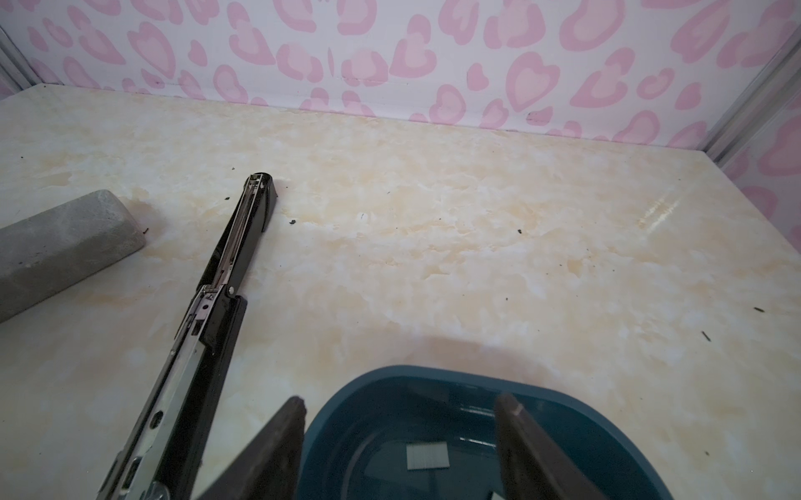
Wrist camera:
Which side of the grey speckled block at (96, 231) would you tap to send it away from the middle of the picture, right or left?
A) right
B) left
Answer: A)
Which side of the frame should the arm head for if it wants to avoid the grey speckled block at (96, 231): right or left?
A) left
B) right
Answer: B)
